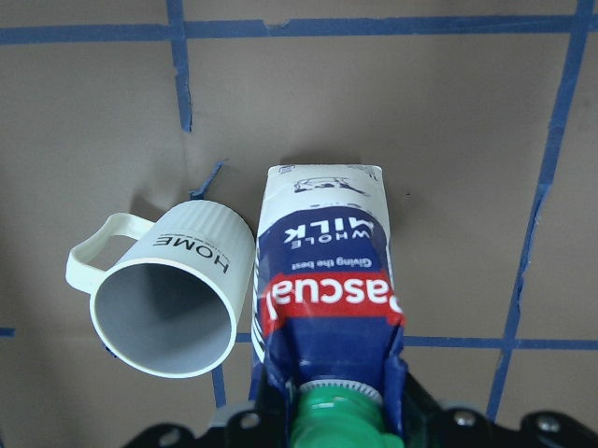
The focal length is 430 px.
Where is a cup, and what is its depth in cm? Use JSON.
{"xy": [164, 307], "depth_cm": 30.5}
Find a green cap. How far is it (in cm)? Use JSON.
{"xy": [337, 417], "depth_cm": 12.5}
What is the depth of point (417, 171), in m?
0.299
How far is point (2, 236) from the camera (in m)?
0.338
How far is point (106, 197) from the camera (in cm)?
31.9
